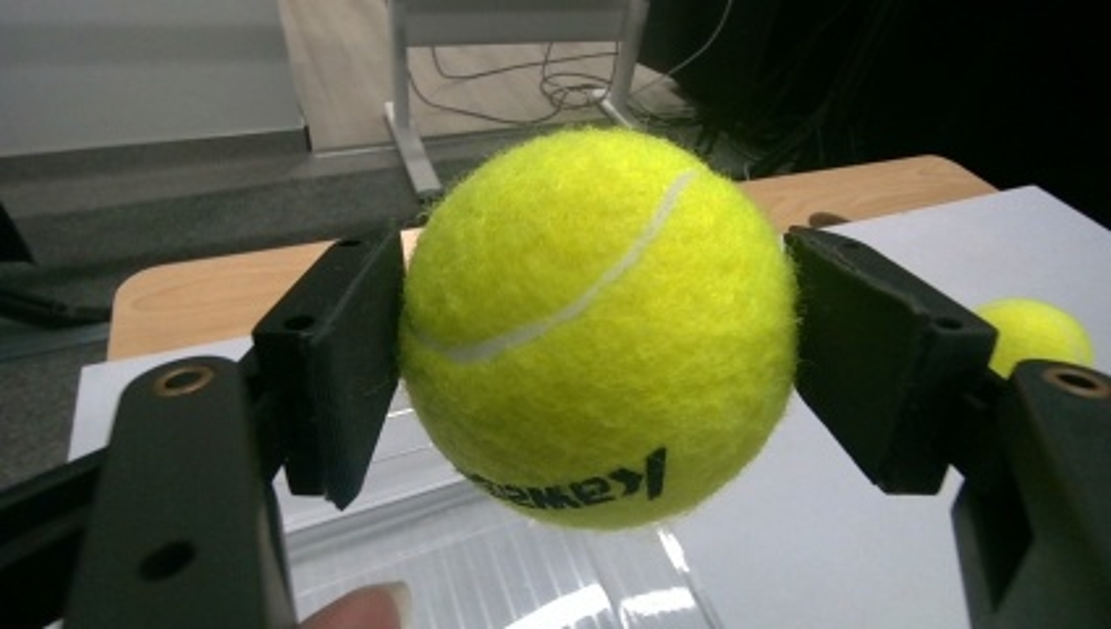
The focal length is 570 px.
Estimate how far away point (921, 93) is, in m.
1.36
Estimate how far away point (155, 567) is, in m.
0.05
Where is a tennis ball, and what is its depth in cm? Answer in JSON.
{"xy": [596, 326], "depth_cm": 8.0}
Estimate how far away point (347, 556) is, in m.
0.24
